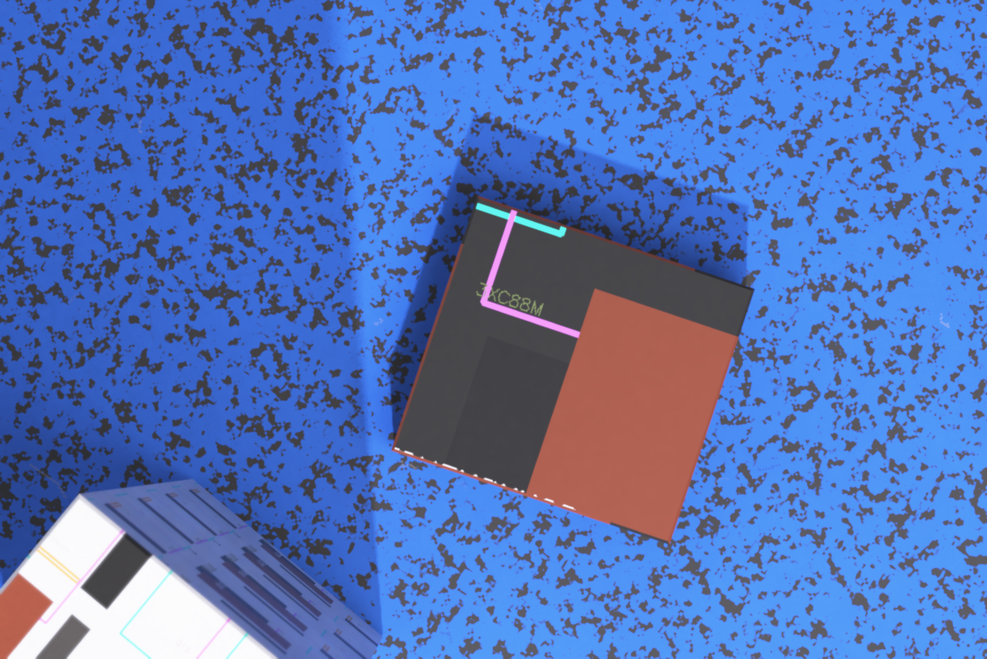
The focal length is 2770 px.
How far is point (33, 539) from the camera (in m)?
0.782
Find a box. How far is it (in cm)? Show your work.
Position in the image: (573, 370)
Opposite edges: (434, 323), (712, 416)
Size in the image = sqrt((712 - 434)^2 + (416 - 323)^2) = 293 px
Physical size: about 8.0 cm
Depth = focal length * physical size / size in the image = 2770 * 8.0 / 293 = 75.6 cm
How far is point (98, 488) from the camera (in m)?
0.782
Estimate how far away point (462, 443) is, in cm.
75.5
